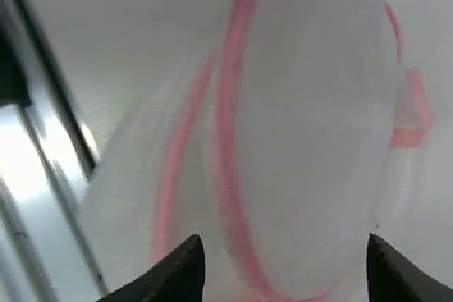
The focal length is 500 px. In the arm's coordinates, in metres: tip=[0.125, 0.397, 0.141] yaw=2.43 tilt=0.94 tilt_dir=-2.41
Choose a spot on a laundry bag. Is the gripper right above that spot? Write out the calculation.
Laundry bag: at (270, 145)
Where the gripper would land: (244, 232)
Gap right in the image ≈ 0.016 m
Gap up in the image ≈ 0.049 m
Image right, in the arm's axes = (cos(yaw), sin(yaw)) = (cos(2.43), sin(2.43)) = (-0.757, 0.653)
Image up, in the arm's axes = (-sin(yaw), cos(yaw)) = (-0.653, -0.757)
Move = gap right × image right + gap up × image up = 0.016 × (-0.757, 0.653) + 0.049 × (-0.653, -0.757) = (-0.044, -0.027) m
Target = tip + move = (0.125, 0.397) + (-0.044, -0.027) = (0.081, 0.370) m
Length of the move = √((-0.044)² + (-0.027)²) = 0.052 m
Lined up (within 0.02 m)? 0.052 ≥ 0.02, so no
